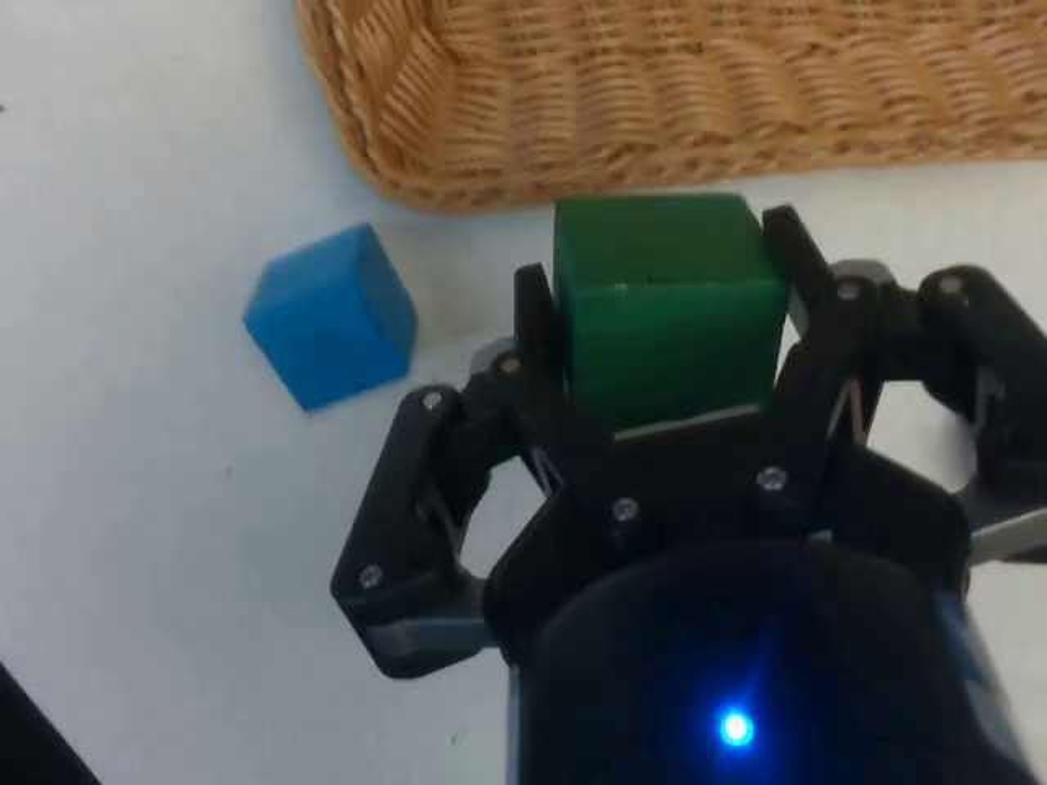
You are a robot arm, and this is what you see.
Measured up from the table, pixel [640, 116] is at four centimetres.
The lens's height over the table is thirty-nine centimetres.
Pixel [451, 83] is two centimetres above the table.
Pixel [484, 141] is four centimetres above the table.
